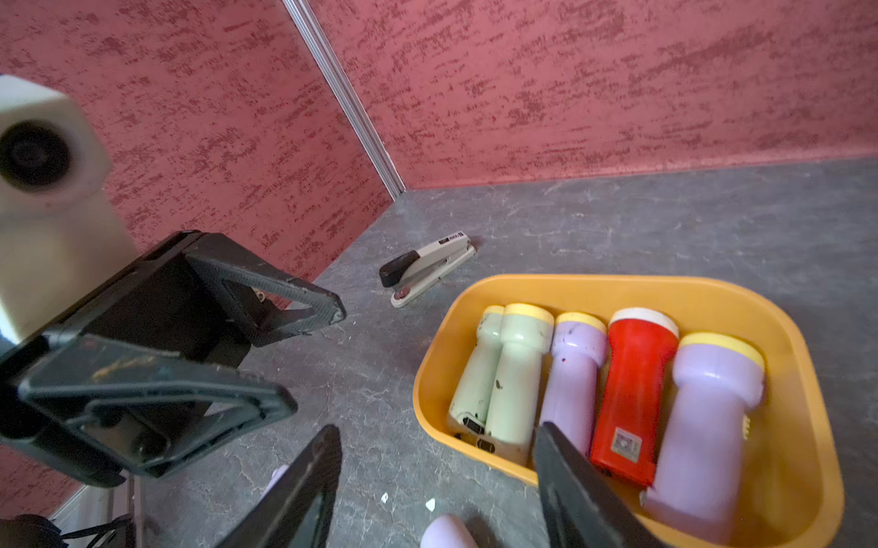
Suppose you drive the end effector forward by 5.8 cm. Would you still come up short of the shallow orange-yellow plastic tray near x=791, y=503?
no
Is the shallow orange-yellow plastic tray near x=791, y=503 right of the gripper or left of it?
Right, judging by the image.
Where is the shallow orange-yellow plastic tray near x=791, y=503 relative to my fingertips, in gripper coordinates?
The gripper should go 18.3 cm right, 8.4 cm down and 3.0 cm forward.
